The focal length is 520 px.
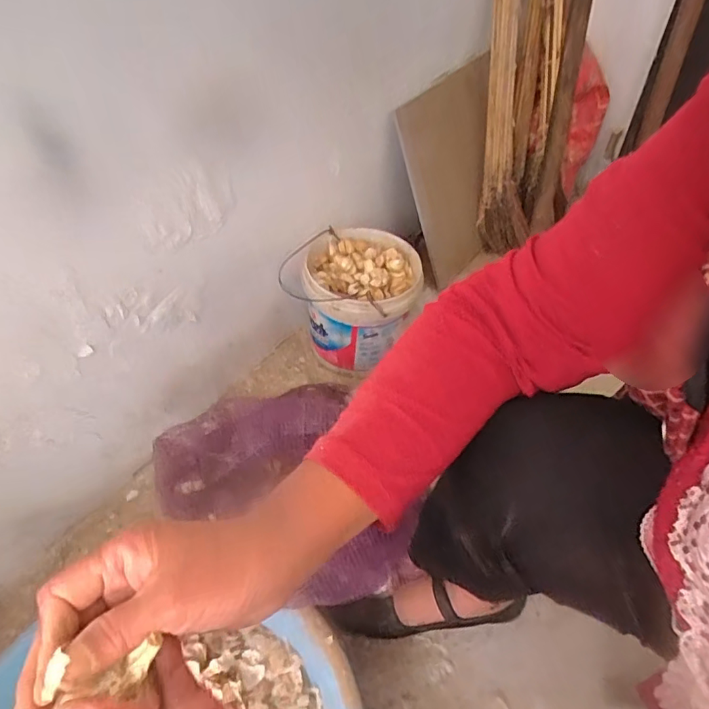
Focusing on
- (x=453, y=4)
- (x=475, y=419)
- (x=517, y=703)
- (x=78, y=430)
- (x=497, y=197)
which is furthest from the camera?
(x=497, y=197)

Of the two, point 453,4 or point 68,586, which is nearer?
point 68,586

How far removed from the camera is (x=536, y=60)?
3.655 ft

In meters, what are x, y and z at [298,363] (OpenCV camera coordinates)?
(-0.109, 0.017, 1.003)

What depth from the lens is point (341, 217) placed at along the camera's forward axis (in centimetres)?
103.2

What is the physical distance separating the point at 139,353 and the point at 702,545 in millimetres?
683

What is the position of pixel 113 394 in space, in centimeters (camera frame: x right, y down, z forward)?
(-33.9, 5.7, 72.6)

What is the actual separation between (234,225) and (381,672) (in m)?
0.66

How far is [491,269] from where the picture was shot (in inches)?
14.67

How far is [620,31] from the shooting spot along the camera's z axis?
1.14 m

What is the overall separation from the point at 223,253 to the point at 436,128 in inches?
22.20

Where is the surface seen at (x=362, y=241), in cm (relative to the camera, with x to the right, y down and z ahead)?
(1.4, -21.0, 96.1)

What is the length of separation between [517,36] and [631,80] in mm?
354

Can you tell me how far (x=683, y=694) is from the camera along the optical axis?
0.31 meters

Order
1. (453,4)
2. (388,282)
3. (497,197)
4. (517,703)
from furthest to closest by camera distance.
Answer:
1. (497,197)
2. (453,4)
3. (388,282)
4. (517,703)

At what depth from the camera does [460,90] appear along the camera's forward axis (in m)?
1.11

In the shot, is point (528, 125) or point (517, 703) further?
point (528, 125)

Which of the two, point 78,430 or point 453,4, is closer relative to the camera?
point 78,430

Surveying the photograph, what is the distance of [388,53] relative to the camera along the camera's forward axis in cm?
87.6

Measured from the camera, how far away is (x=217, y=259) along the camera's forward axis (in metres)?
0.80

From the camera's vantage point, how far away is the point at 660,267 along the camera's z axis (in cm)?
25.1

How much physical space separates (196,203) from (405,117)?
519mm

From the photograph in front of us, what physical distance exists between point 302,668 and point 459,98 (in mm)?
1086
